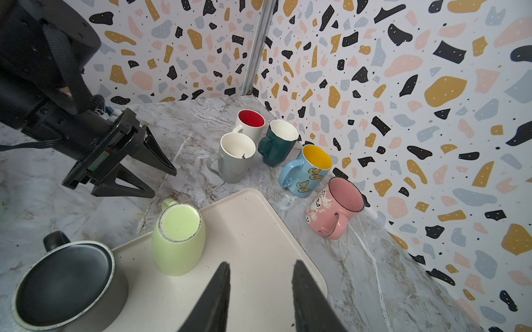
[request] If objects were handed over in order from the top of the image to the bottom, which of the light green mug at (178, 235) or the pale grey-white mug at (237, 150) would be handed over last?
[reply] the light green mug
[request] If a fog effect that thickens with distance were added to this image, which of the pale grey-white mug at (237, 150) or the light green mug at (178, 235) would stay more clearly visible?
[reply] the light green mug
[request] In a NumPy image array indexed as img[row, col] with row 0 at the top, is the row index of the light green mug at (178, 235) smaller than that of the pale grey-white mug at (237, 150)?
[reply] no
